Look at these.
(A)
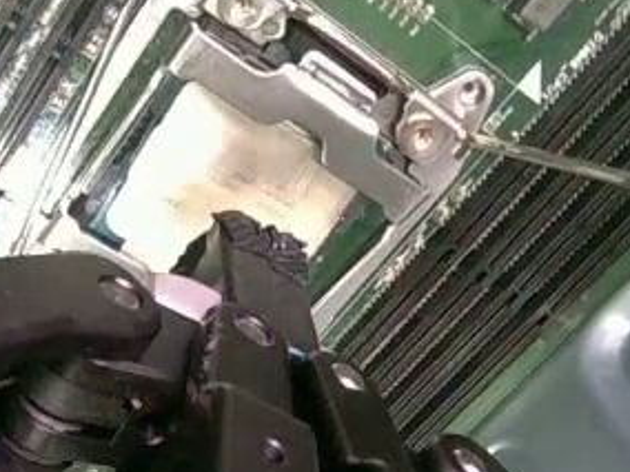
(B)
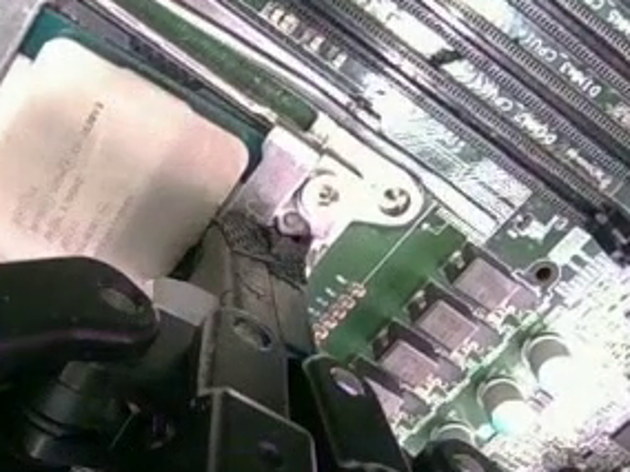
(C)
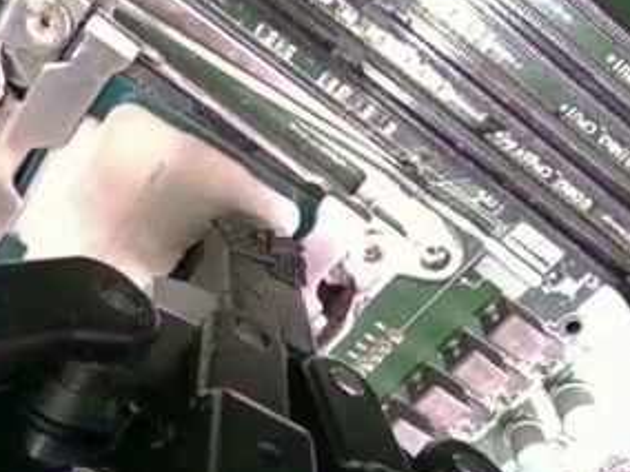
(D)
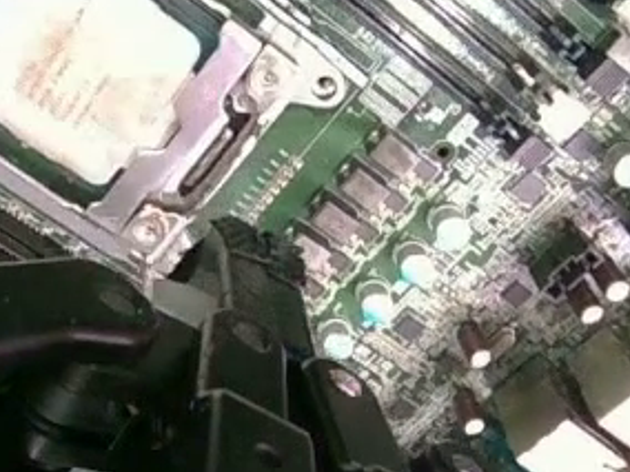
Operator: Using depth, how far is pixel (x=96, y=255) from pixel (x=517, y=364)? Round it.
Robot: About 5 inches
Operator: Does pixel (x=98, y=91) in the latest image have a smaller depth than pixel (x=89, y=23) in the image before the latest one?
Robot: No
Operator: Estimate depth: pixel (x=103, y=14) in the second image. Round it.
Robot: About 6 inches
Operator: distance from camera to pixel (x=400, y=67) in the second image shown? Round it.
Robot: About 6 inches
